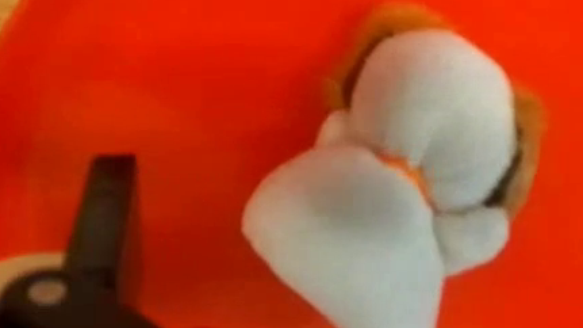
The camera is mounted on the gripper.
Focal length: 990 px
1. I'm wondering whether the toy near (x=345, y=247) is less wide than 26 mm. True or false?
false
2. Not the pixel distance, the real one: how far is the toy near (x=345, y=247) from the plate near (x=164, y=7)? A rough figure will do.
approx 66 mm
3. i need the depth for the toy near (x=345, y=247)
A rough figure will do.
Around 189 mm.
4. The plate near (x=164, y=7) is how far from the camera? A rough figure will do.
216 mm, roughly.
